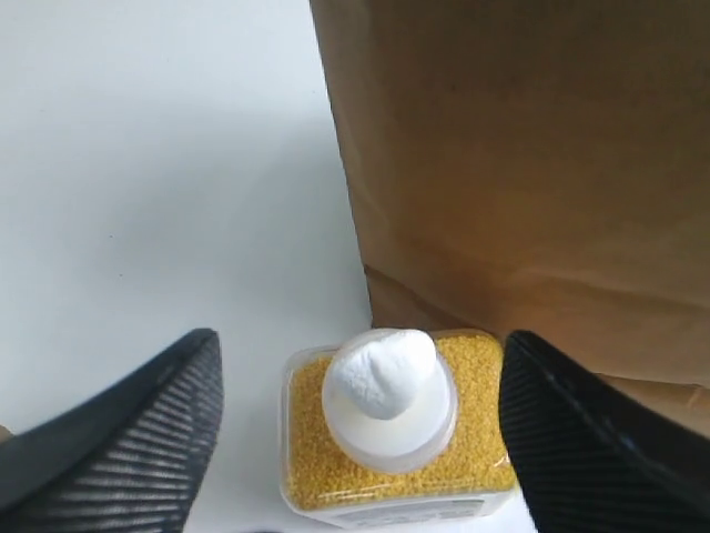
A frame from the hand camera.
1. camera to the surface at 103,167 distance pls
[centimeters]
42.9
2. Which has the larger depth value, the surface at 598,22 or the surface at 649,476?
surface at 598,22
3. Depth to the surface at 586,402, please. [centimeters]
8.5
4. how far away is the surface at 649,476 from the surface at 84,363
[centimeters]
35.4
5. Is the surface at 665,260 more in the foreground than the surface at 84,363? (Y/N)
Y.
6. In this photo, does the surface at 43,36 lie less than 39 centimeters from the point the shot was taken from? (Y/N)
N.
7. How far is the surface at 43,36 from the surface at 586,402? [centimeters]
58.6
